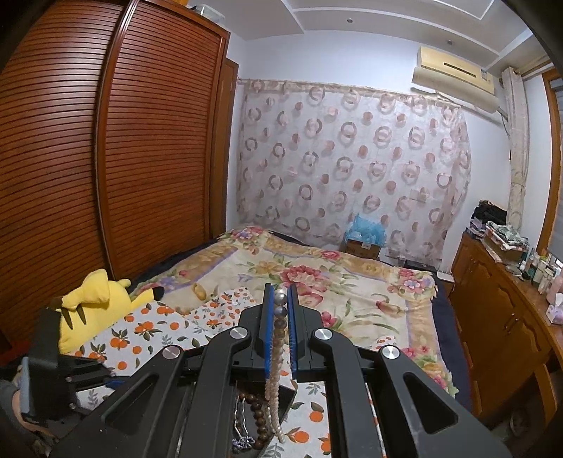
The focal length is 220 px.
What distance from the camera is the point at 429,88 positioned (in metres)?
1.250

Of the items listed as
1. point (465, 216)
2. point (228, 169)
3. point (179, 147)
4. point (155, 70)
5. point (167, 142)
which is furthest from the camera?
point (228, 169)

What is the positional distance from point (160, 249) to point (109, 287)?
49.0 centimetres

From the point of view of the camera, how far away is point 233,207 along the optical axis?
7.865 feet

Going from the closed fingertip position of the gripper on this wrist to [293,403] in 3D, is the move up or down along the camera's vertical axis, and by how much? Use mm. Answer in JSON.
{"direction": "down", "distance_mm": 224}

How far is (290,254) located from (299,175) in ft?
3.156

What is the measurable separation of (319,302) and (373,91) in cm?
181.2

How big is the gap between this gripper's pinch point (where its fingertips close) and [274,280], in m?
0.977

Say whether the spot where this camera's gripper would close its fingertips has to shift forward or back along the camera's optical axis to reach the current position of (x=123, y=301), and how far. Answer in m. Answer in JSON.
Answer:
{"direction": "forward", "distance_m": 0.459}

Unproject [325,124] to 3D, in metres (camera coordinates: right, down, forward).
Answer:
(0.413, -1.038, 1.764)

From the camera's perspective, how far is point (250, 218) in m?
2.371

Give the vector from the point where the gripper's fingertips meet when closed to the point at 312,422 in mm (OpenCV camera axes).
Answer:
(48, 242, 107)

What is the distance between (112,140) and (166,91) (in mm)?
366

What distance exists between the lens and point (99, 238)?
0.692m

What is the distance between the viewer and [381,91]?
145.8 cm

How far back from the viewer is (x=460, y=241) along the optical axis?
1563 mm

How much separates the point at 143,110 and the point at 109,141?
21.7 centimetres

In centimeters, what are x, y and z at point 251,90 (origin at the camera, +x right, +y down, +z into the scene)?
(-30.9, -155.0, 188.3)

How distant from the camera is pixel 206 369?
0.058 meters

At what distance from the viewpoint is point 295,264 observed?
126.3 centimetres

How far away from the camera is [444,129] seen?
1.320m

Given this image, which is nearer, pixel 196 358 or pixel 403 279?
pixel 196 358

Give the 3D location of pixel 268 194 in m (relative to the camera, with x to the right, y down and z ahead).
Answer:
(-0.125, -0.442, 2.200)

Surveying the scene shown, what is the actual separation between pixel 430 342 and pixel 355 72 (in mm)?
2145

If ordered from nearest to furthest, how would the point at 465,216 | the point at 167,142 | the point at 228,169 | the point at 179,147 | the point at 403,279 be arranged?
the point at 167,142
the point at 179,147
the point at 403,279
the point at 465,216
the point at 228,169

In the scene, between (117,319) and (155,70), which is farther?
(155,70)

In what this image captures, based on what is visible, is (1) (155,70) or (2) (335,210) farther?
(2) (335,210)
